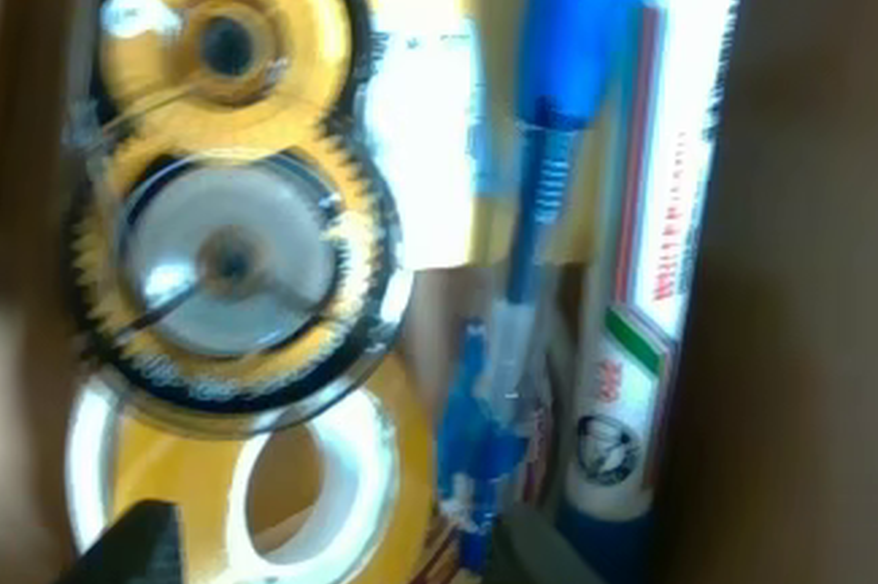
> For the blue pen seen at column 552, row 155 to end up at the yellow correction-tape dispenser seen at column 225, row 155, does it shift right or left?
left
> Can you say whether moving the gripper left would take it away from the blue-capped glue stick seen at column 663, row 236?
yes
